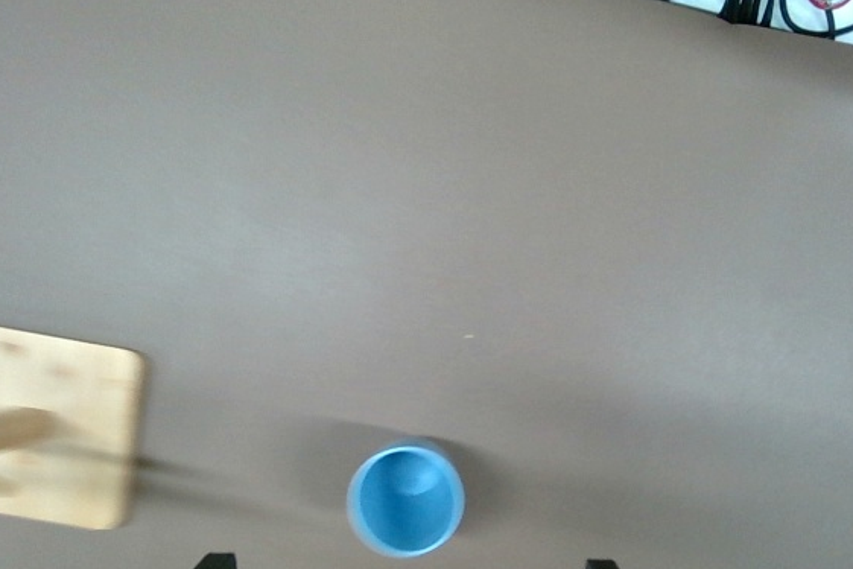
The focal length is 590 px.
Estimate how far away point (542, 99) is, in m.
0.501
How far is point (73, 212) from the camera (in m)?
0.497
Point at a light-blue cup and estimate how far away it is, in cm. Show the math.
Location: (405, 499)
Edge pixels: (353, 526), (457, 474)
Span in the image = sqrt((457 - 353)^2 + (526 - 474)^2) = 116 px
Actual span ≈ 9.2 cm
Depth = focal length * actual span / span in the image = 590 * 9.2 / 116 = 46.8 cm
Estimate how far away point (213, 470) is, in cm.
51.7
